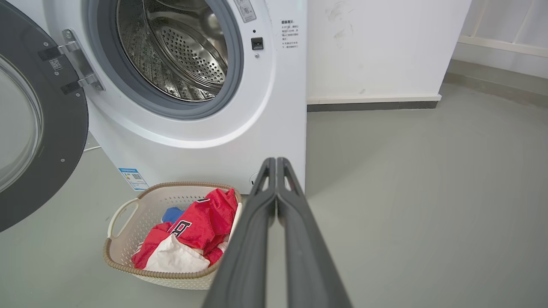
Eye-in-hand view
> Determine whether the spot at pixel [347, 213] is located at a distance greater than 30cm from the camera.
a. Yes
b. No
a. Yes
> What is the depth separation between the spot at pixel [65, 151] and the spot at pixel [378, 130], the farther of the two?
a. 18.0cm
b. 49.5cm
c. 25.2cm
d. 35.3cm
b. 49.5cm
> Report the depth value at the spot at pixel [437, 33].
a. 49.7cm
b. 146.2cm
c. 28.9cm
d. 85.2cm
d. 85.2cm
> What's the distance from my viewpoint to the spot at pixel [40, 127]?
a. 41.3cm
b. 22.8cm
a. 41.3cm
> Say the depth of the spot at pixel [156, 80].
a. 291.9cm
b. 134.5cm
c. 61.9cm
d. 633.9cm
c. 61.9cm
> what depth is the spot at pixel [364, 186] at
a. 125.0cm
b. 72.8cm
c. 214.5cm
b. 72.8cm
